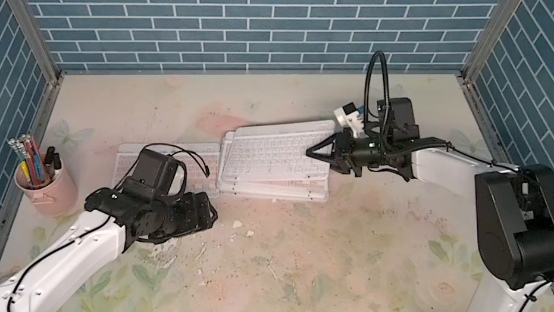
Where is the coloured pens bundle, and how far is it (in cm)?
(39, 171), 88.9 cm
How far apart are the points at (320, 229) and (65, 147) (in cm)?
63.8
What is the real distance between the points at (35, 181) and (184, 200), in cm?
34.9
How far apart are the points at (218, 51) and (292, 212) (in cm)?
49.6
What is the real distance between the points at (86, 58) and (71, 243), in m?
0.82
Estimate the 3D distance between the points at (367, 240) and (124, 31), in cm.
79.3
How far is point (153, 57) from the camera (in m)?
1.23
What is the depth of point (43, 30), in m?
1.16
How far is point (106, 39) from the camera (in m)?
1.19
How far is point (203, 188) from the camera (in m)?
1.00
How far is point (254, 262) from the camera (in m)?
0.90
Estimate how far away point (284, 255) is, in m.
0.91
